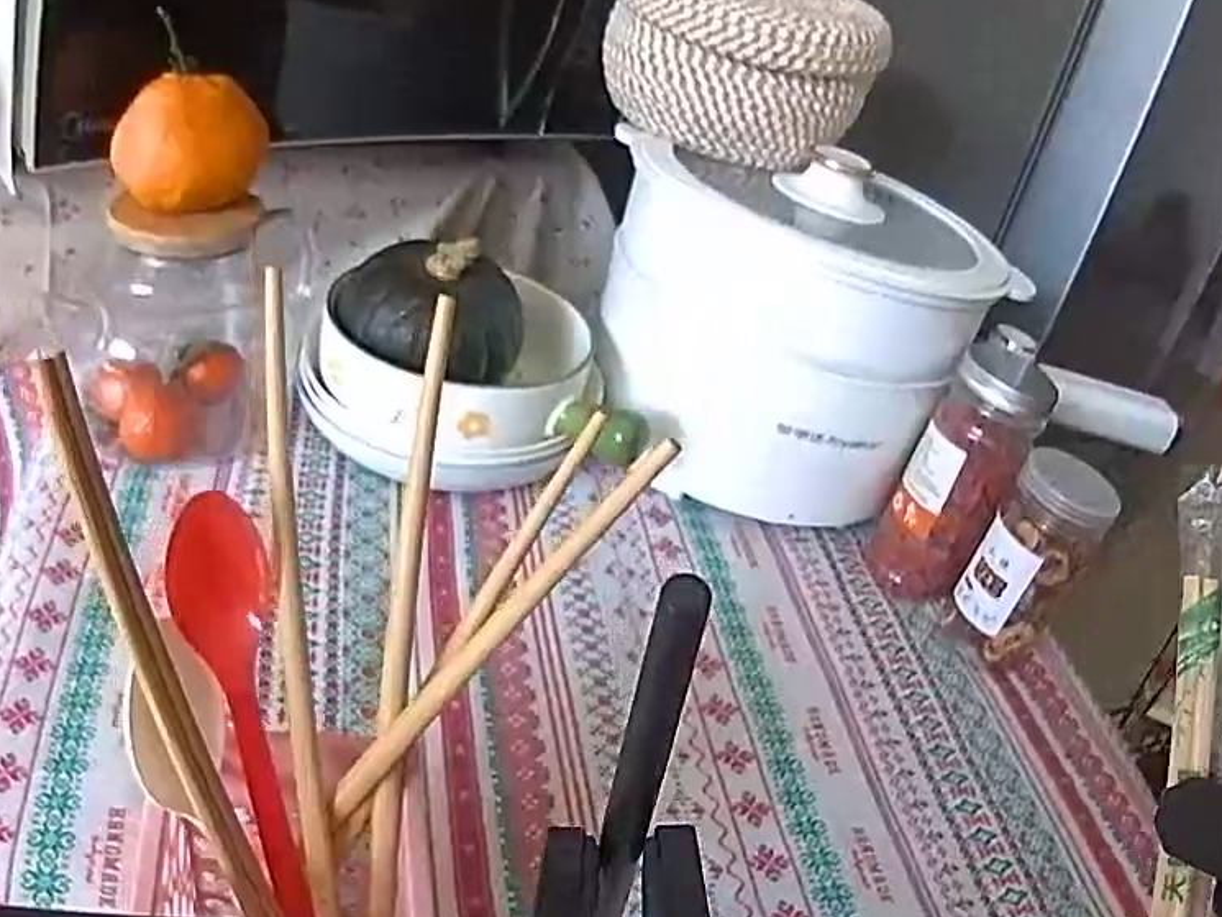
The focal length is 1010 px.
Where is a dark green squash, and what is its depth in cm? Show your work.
Position in the image: (384, 304)
Opposite edges: (330, 312), (522, 312)
Size in the image = 522 - 330 = 192 px
Physical size: about 10.3 cm
Depth = focal length * physical size / size in the image = 1010 * 10.3 / 192 = 54.2 cm
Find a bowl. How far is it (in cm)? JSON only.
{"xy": [510, 414], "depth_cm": 50.9}
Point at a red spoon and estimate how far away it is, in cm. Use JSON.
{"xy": [220, 563], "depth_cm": 23.3}
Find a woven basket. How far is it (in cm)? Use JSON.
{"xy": [738, 59], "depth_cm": 49.7}
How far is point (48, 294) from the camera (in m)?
0.563
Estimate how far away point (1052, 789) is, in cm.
49.4
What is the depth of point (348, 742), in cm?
28.4
